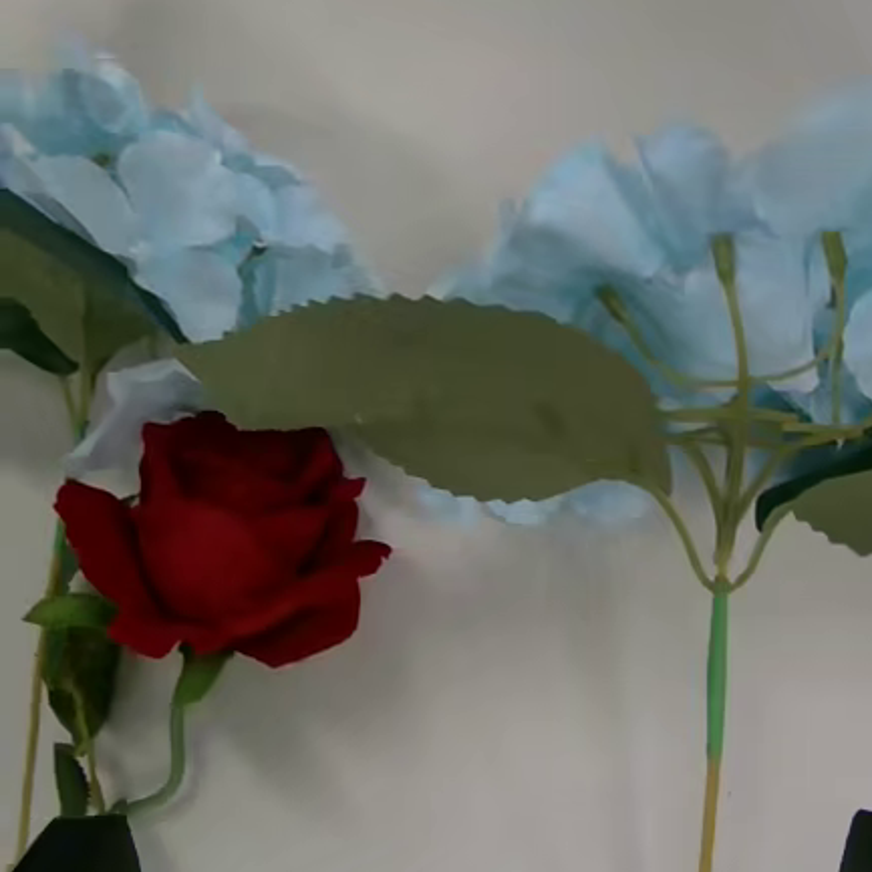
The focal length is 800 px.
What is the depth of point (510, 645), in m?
0.25
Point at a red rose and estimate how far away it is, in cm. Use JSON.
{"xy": [270, 550], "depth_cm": 20.9}
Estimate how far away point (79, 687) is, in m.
0.26
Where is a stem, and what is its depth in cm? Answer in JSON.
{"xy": [721, 599], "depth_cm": 23.2}
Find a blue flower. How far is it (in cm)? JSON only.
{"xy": [190, 210], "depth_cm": 21.3}
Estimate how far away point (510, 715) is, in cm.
24.3
